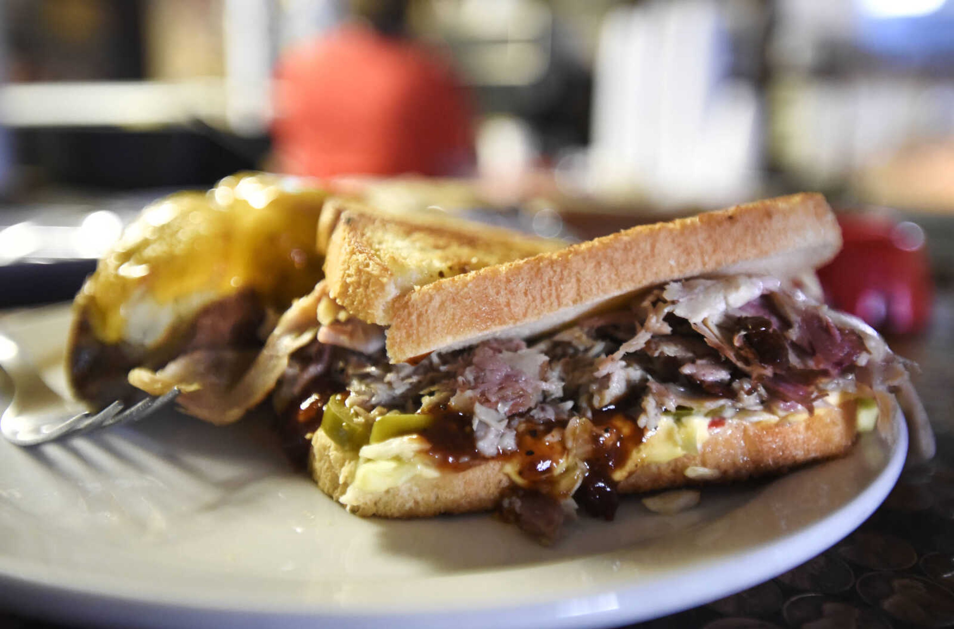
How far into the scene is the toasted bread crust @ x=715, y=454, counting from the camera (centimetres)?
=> about 18.9 cm
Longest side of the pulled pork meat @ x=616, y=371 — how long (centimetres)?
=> about 13.4 cm
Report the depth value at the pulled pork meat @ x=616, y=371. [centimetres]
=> about 18.9 cm
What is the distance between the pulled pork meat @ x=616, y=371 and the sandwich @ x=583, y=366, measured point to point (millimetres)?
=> about 9 mm
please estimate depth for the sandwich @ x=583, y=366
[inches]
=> about 7.7 in
